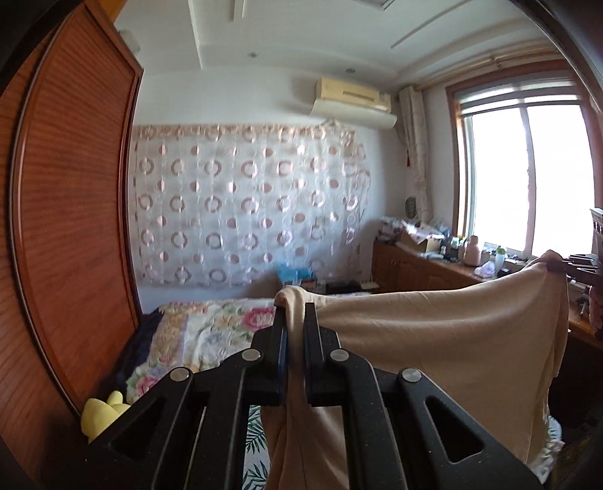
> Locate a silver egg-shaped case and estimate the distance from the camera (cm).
I can't tell, because I don't see any silver egg-shaped case.
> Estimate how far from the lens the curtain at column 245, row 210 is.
The curtain at column 245, row 210 has a depth from the camera of 187 cm.
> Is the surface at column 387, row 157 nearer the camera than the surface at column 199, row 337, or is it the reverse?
Comparing the surface at column 387, row 157 and the surface at column 199, row 337, the smaller distance from the camera belongs to the surface at column 199, row 337.
